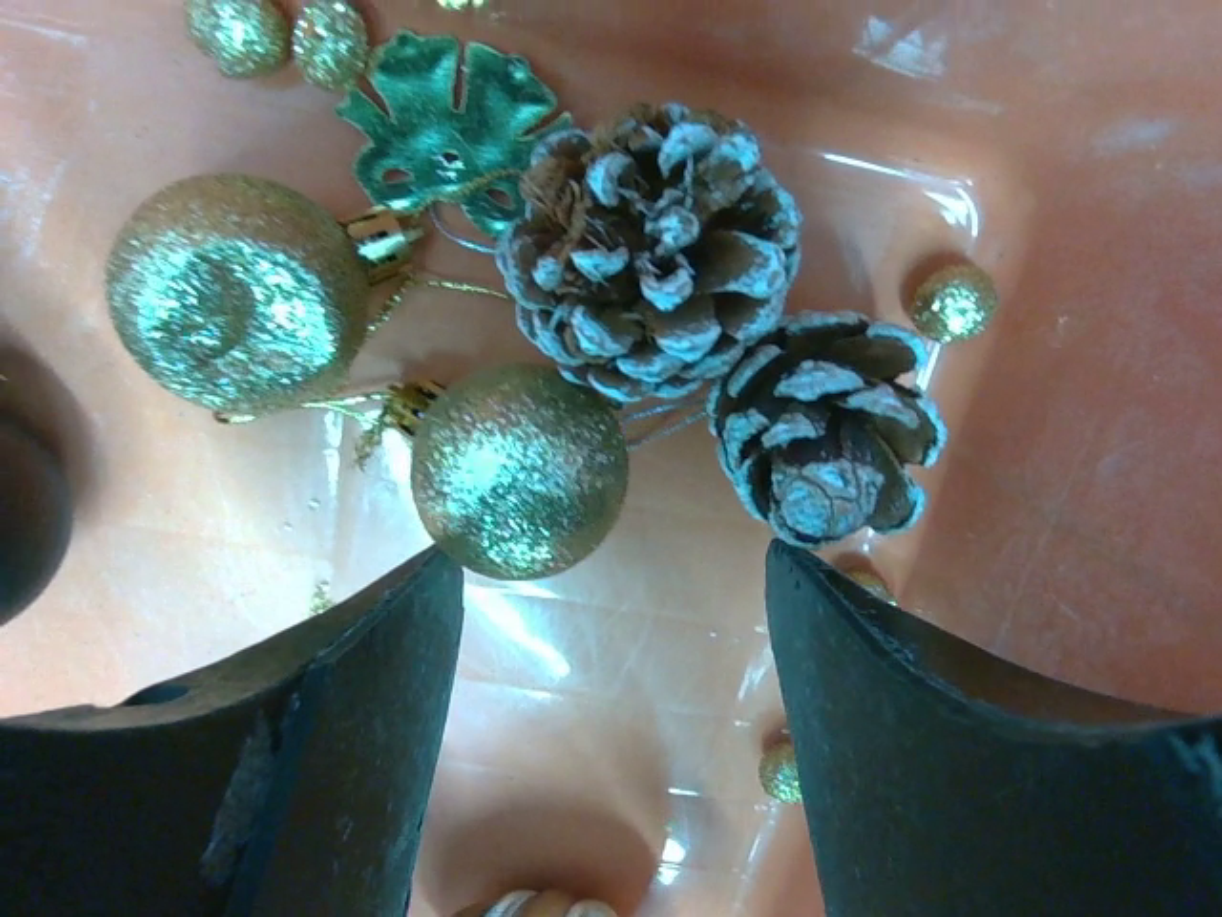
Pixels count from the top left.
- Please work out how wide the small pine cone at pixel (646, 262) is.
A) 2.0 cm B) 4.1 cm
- B
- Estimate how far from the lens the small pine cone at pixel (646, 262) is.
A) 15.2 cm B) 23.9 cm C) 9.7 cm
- C
